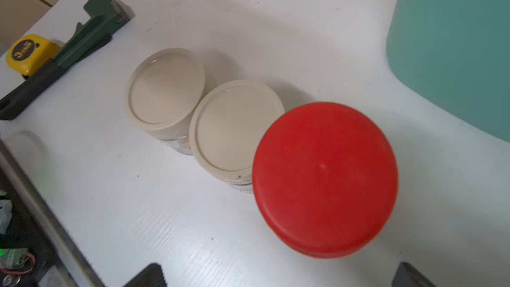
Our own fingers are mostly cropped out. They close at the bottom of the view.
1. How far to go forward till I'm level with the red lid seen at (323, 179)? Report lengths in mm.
39
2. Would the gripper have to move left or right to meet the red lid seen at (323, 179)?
right
